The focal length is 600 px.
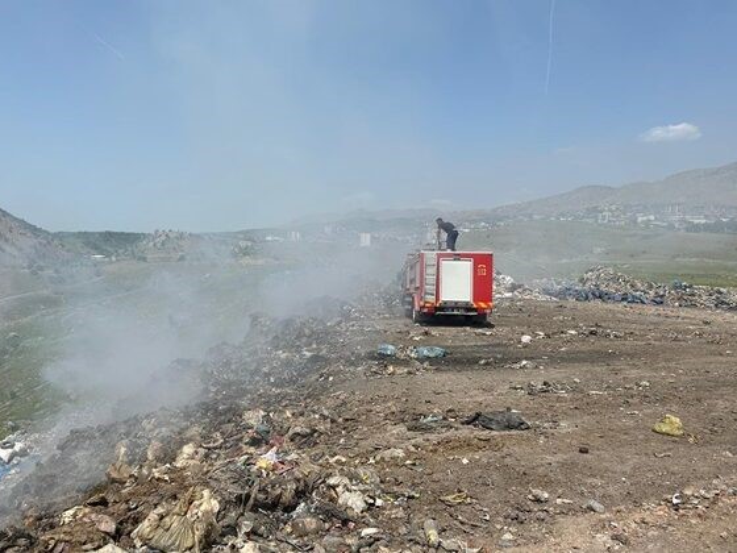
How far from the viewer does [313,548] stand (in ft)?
15.0

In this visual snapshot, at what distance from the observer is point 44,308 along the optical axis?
58.8 m

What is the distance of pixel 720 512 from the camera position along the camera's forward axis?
17.3ft

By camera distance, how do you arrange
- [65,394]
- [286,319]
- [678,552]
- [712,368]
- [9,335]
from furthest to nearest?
1. [9,335]
2. [65,394]
3. [286,319]
4. [712,368]
5. [678,552]

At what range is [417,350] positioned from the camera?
12040 mm

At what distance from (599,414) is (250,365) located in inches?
294

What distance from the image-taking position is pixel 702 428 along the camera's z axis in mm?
7267

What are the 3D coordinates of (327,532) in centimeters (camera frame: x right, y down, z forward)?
(-34, 206, 485)

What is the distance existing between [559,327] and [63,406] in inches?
914

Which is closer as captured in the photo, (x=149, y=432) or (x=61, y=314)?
(x=149, y=432)

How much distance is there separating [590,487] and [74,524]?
4554 millimetres

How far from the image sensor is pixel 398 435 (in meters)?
7.10

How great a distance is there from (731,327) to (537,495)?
1232 centimetres

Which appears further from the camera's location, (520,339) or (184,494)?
(520,339)

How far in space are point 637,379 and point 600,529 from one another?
5.21 metres

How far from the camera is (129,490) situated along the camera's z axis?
569cm

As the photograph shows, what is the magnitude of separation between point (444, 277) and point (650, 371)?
6.05 meters

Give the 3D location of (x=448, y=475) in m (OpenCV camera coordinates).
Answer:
(0.77, 1.94, 5.90)

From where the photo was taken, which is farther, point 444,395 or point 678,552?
point 444,395

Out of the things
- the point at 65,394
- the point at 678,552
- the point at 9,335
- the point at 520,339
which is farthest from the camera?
the point at 9,335

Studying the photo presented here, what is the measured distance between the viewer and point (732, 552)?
465cm

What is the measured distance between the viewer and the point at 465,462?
20.3ft

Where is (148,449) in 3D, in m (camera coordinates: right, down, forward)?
(-2.93, 2.30, 7.91)
